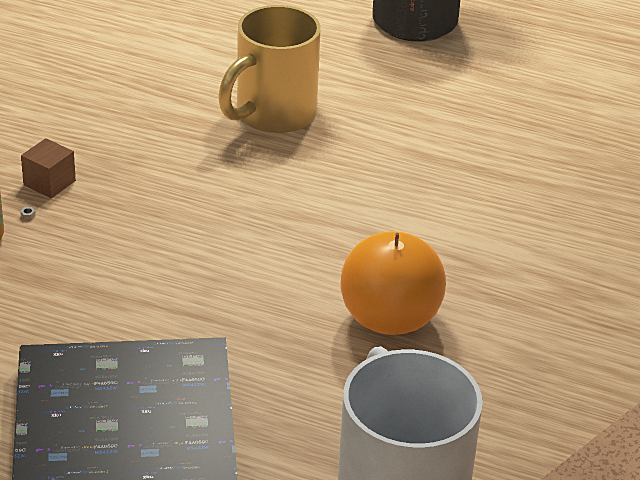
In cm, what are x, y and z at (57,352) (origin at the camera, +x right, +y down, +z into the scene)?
(-17.7, 7.6, 113.0)

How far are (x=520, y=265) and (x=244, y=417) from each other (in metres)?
0.260

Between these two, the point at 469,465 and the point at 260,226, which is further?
the point at 260,226

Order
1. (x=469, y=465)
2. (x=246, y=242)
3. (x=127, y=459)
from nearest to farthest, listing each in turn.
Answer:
1. (x=469, y=465)
2. (x=127, y=459)
3. (x=246, y=242)

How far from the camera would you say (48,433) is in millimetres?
1072

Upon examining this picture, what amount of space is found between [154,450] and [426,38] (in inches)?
21.82

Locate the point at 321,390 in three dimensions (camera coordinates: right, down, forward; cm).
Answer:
(0.1, 10.2, 113.8)

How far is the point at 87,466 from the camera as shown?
1.051 meters

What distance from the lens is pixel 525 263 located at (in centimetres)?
125.2

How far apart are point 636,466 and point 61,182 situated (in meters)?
0.498

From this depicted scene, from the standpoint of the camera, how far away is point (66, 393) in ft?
3.610

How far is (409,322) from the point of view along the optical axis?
1.152 m

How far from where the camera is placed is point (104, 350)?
44.63 inches

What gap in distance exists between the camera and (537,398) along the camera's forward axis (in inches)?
44.90

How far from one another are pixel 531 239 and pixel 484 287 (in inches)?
2.77

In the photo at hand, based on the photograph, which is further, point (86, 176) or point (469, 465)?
point (86, 176)

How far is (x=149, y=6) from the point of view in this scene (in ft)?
4.969

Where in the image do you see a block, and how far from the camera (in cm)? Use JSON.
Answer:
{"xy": [48, 168], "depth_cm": 127.3}
